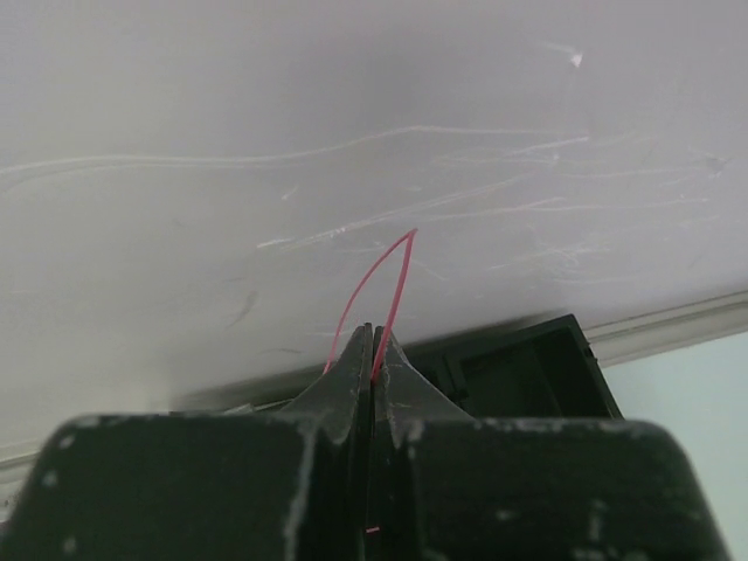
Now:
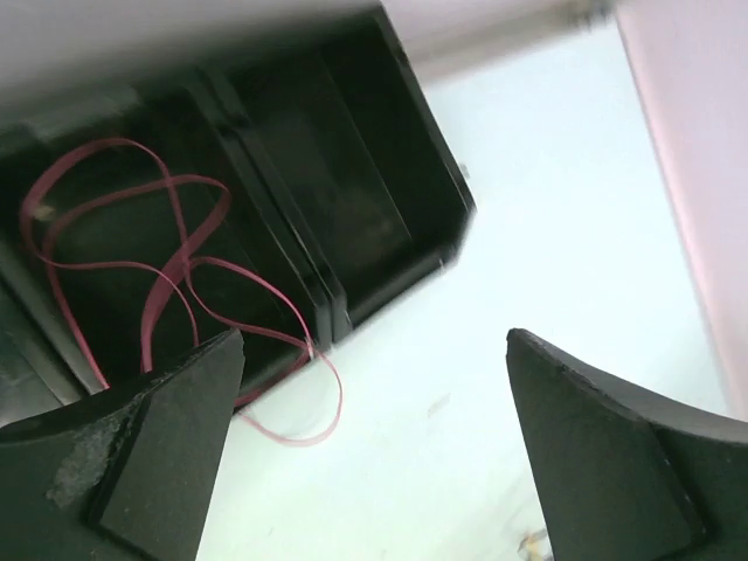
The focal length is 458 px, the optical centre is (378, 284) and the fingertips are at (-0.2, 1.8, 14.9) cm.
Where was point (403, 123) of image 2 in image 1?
[587, 396]
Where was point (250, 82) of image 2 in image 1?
[474, 366]
